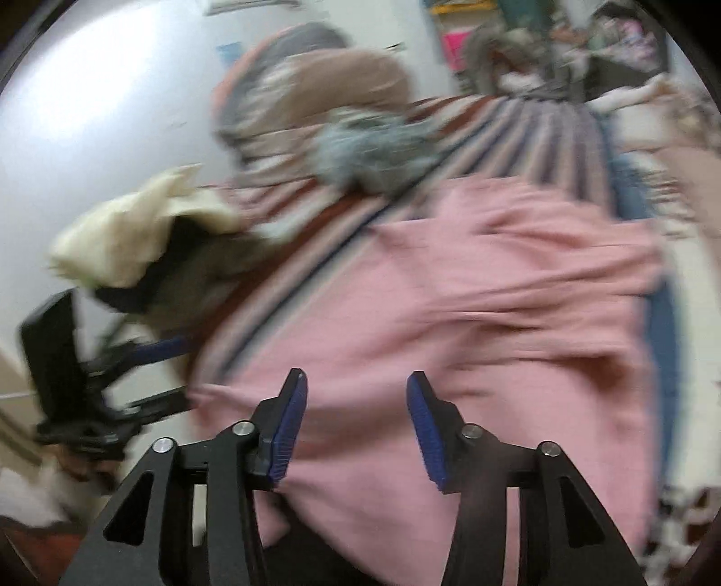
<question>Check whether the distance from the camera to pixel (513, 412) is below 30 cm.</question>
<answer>Yes.</answer>
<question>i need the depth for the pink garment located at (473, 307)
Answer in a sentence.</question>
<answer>I'd estimate 21.4 cm.</answer>
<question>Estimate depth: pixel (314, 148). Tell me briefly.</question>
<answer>Around 55.9 cm.</answer>
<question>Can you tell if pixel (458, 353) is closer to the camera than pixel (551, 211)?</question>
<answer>Yes.</answer>
